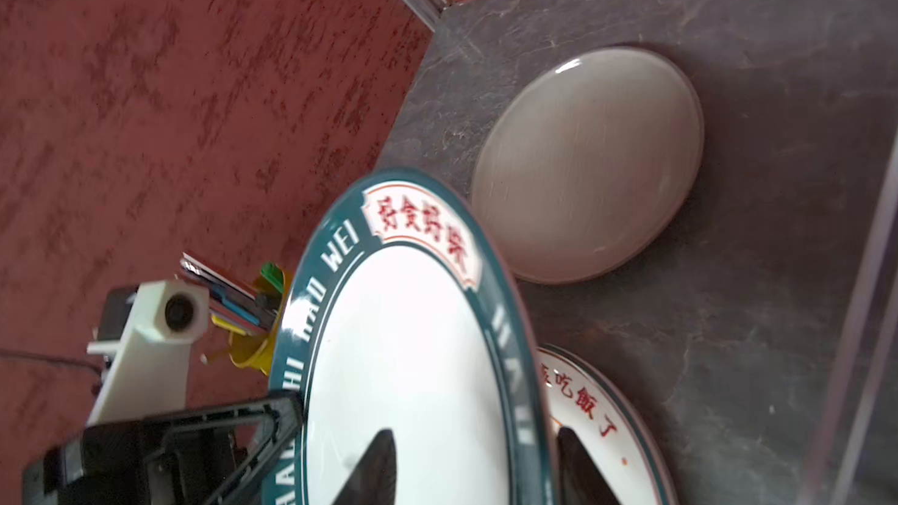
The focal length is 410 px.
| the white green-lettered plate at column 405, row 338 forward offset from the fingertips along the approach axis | 5.8 cm |
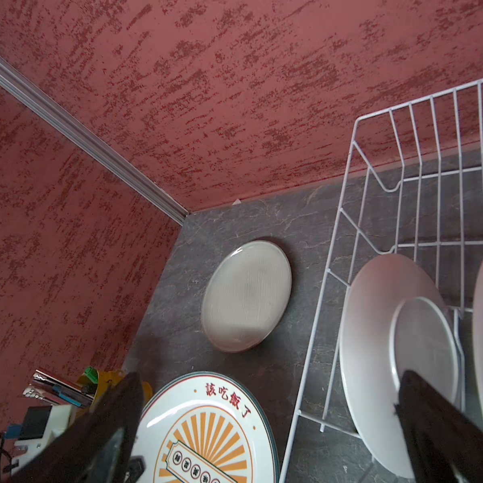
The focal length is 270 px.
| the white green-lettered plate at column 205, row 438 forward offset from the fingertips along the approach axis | 13.7 cm |
